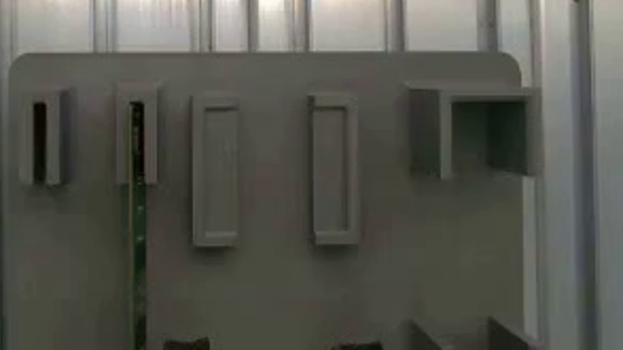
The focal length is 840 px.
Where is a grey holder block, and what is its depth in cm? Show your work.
Pixel: (215, 113)
Edges: (216, 94), (216, 247)
Size in pixels = 247 - 94 = 153 px
Real size ≈ 5.9 cm
Depth = focal length * real size / size in pixels = 840 * 5.9 / 153 = 32.4 cm
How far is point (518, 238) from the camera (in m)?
0.34
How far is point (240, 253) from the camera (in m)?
0.33
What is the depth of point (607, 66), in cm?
35.1
